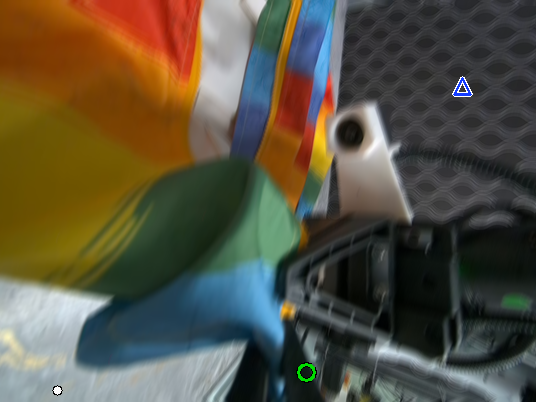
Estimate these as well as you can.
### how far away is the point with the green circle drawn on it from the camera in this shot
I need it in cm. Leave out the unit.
6.2

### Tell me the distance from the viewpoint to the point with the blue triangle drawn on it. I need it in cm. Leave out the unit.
54.4

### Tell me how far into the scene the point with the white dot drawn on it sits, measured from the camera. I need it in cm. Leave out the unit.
12.5

